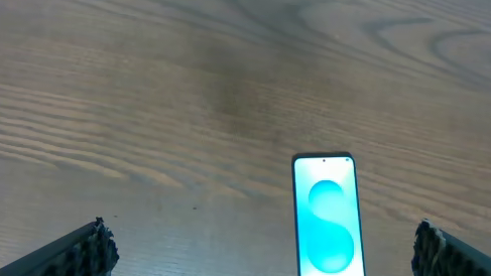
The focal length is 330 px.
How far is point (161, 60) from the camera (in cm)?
39.3
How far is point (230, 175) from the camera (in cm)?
37.3
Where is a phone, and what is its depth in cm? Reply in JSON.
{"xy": [324, 178], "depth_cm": 38.0}
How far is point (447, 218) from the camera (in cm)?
39.9
